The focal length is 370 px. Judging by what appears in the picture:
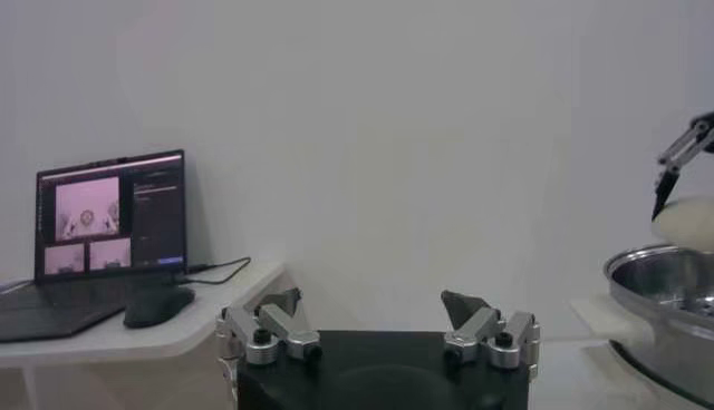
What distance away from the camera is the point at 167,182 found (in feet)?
2.396

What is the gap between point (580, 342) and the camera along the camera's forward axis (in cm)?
66.0

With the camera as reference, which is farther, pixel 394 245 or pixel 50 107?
pixel 50 107

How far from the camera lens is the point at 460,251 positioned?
69.6cm

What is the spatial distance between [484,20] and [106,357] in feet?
2.506

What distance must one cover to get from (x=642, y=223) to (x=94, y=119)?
1.102 m

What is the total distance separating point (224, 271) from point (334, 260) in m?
0.213

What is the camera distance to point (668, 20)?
24.10 inches

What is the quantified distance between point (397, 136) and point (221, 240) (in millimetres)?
417

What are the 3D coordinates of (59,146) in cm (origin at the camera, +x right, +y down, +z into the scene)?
(-65.7, -14.3, 80.5)

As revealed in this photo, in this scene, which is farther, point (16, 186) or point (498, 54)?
point (16, 186)

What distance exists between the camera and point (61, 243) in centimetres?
75.3

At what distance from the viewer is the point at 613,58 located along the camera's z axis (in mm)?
629

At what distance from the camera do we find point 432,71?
2.229ft

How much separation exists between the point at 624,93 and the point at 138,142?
939 millimetres

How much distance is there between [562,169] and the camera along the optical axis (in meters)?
0.656

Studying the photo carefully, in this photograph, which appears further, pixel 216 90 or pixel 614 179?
pixel 216 90

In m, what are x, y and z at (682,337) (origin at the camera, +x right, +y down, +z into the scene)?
(0.262, 0.102, 0.295)

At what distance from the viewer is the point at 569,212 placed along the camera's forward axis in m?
0.660

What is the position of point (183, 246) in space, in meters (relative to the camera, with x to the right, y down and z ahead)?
(-0.338, 0.069, 0.714)

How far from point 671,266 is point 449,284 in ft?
1.103
